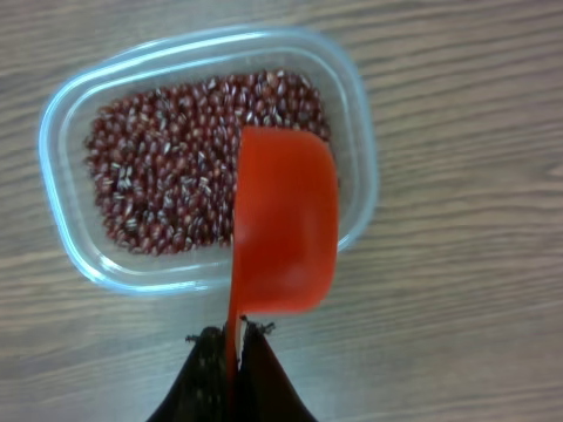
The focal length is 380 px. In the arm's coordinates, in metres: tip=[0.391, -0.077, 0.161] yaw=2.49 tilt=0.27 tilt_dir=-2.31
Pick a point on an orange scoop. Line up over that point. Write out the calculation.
Orange scoop: at (272, 288)
Where the gripper would land: (237, 221)
Offset right in the picture ~ 0.008 m
Offset up in the picture ~ 0.014 m (measured in the arm's xy plane; from this camera angle, the point appears below the landing spot)
Picture right, in the arm's axes = (cos(yaw), sin(yaw)) = (cos(2.49), sin(2.49)) = (-0.795, 0.606)
Picture up, in the arm's axes = (-sin(yaw), cos(yaw)) = (-0.606, -0.795)
Move = offset right * picture right + offset up * picture up = 0.008 * (-0.795, 0.606) + 0.014 * (-0.606, -0.795) = (-0.015, -0.006) m
New position = tip + move = (0.391, -0.077) + (-0.015, -0.006) = (0.376, -0.083) m
Length of the move = sqrt((-0.015)**2 + (-0.006)**2) = 0.016 m
Already lined up (within 0.02 m)? 0.016 < 0.02, so yes
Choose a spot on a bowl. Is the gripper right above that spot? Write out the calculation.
Bowl: at (194, 56)
Where the gripper would land: (237, 221)
Offset right in the picture ~ -0.021 m
Offset up in the picture ~ 0.092 m
Picture right, in the arm's axes = (cos(yaw), sin(yaw)) = (cos(2.49), sin(2.49)) = (-0.795, 0.606)
Picture up, in the arm's axes = (-sin(yaw), cos(yaw)) = (-0.606, -0.795)
Move = offset right * picture right + offset up * picture up = -0.021 * (-0.795, 0.606) + 0.092 * (-0.606, -0.795) = (-0.039, -0.086) m
New position = tip + move = (0.391, -0.077) + (-0.039, -0.086) = (0.352, -0.163) m
Length of the move = sqrt((-0.039)**2 + (-0.086)**2) = 0.094 m
Lined up (within 0.02 m)? 0.094 >= 0.02, so no
